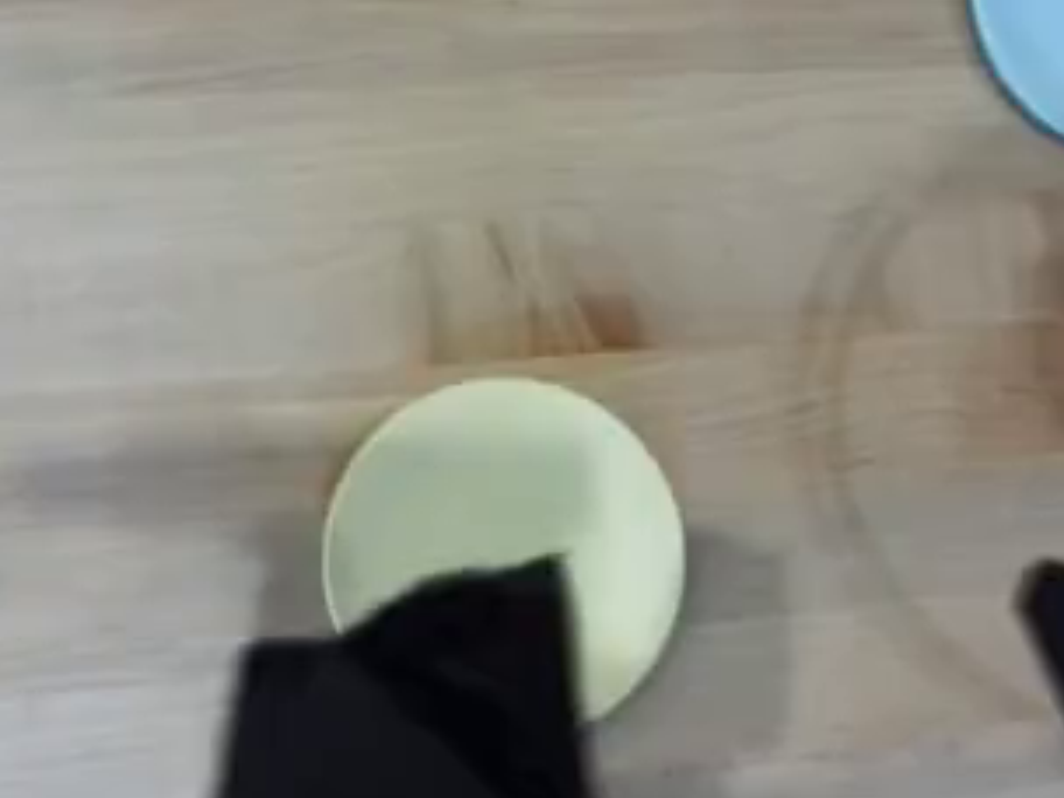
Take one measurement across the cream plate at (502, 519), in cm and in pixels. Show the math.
True span ≈ 11.5 cm
Edges: (343, 469), (683, 590)
Span in pixels = √((683 - 343)² + (590 - 469)²) = 361 px
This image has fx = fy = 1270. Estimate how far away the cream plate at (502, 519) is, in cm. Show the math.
Distance = focal length × true span / span in pixels = 1270 × 11.5 / 361 = 40.5 cm
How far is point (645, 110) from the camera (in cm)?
42.4
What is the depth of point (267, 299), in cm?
40.0
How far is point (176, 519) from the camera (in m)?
0.39
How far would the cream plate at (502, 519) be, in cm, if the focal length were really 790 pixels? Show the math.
Distance = focal length × true span / span in pixels = 790 × 11.5 / 361 = 25.2 cm
